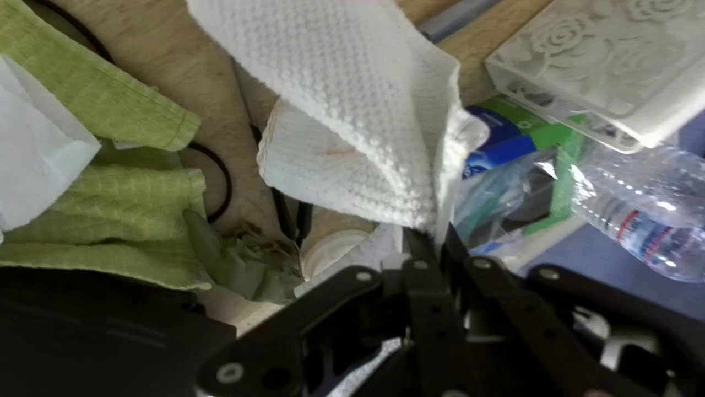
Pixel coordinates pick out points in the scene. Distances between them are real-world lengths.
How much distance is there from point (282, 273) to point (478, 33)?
285mm

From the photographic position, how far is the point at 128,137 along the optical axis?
0.897ft

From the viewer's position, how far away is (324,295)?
111 mm

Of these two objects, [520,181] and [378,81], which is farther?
[520,181]

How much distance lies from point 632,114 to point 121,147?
1.156 ft

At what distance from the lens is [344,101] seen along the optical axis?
5.81 inches

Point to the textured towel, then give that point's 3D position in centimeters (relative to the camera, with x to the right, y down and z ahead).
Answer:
[335,72], at (-0.7, -4.7, 15.0)

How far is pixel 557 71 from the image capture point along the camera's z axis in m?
0.32

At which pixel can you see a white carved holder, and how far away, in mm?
(612, 60), 299 mm

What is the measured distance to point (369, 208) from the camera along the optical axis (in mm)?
161

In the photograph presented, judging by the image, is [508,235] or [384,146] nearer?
[384,146]

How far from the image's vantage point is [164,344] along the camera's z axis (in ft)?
1.12

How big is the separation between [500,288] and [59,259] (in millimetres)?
288

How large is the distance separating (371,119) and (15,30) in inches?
9.26

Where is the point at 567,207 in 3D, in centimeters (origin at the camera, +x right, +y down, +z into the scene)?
(22.0, 0.8, 42.0)

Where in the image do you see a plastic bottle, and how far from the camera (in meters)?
(655,215), 0.371 meters

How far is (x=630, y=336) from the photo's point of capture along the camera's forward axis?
10.1 cm

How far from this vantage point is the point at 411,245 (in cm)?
14.5

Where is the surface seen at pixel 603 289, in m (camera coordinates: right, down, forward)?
(0.069, 0.025, 0.113)

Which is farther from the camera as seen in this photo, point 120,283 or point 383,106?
point 120,283
